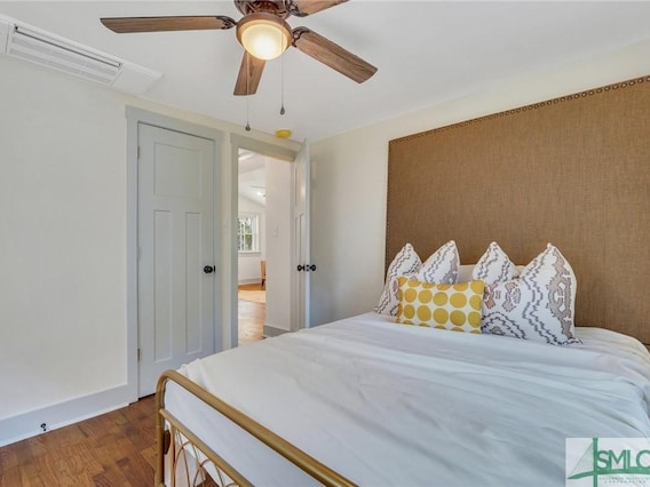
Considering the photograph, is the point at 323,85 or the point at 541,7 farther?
the point at 323,85

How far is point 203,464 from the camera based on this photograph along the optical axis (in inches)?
43.2

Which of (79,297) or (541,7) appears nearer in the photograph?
(541,7)

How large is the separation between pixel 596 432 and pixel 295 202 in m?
3.01

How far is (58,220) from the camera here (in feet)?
6.93

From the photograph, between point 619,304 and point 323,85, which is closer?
point 619,304

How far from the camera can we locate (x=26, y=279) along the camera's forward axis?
1993 mm

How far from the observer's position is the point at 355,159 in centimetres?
324

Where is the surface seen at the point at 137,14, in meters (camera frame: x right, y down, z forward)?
(-0.93, -1.14, 1.62)

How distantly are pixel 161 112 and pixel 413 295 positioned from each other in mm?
2389

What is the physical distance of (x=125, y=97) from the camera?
7.91 feet

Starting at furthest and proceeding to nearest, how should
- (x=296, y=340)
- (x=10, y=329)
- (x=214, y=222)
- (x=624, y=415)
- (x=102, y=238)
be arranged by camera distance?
(x=214, y=222)
(x=102, y=238)
(x=10, y=329)
(x=296, y=340)
(x=624, y=415)

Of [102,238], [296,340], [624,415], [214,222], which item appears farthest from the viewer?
[214,222]

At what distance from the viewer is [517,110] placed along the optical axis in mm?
2260

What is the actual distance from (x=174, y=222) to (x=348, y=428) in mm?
2381

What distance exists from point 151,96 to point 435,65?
6.84 ft

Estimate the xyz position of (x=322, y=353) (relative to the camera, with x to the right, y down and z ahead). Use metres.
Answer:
(-0.01, 0.47, 1.40)

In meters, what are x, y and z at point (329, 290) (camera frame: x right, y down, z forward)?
(0.04, 0.50, 3.45)

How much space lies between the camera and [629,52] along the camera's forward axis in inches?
76.1

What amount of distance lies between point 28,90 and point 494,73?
302cm

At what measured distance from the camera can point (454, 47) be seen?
1.95 m

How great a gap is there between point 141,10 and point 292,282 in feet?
9.15

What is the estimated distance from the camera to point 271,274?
411 cm
